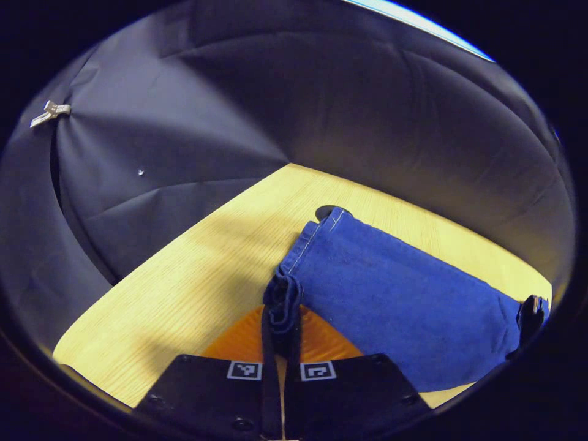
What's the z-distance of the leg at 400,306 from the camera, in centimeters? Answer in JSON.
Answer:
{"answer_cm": 14.5}
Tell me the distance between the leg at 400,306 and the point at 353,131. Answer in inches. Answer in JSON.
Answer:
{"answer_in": 10.2}
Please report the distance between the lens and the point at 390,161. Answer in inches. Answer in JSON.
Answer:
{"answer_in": 10.5}
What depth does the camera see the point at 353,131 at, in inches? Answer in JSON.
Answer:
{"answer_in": 9.9}
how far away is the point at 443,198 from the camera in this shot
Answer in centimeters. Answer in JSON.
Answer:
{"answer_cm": 26.6}
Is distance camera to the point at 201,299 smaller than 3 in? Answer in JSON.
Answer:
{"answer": false}
